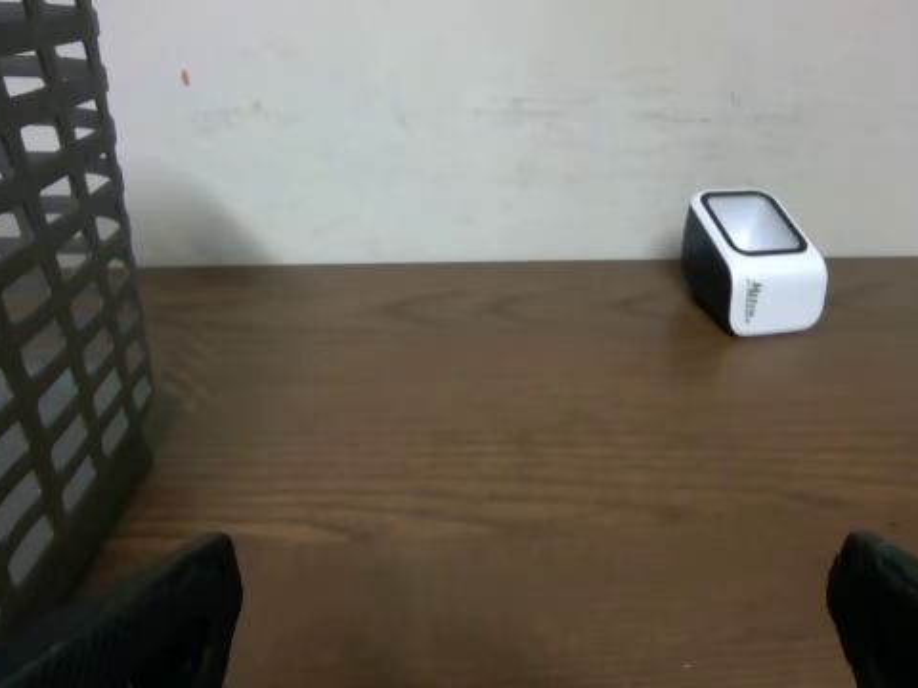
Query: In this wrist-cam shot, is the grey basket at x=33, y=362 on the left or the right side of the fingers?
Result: left
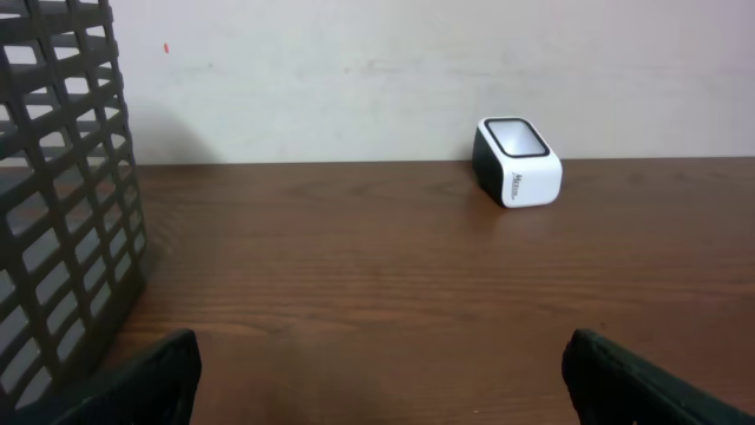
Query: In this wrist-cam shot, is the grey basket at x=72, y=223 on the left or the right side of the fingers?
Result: left
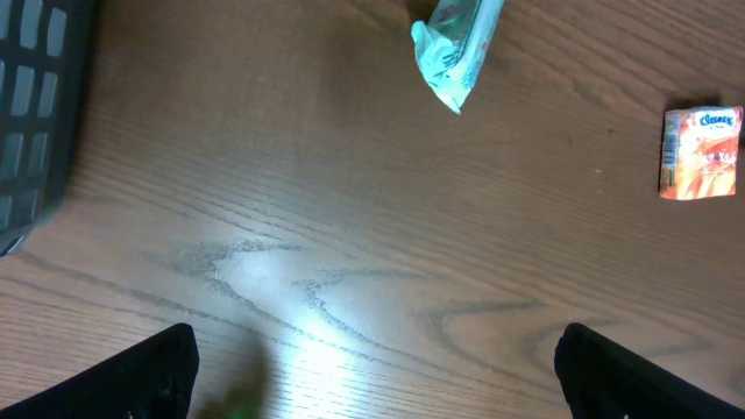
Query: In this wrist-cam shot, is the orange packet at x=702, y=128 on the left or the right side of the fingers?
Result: right
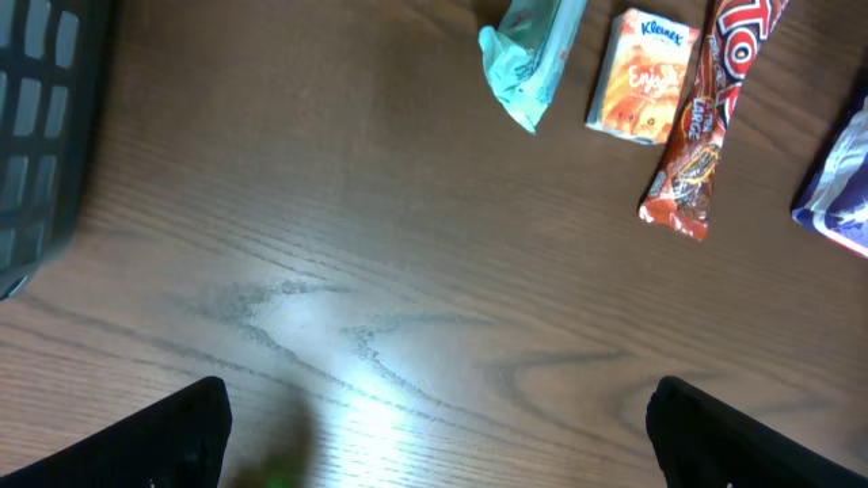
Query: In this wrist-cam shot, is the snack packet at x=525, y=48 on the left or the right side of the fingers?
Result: right
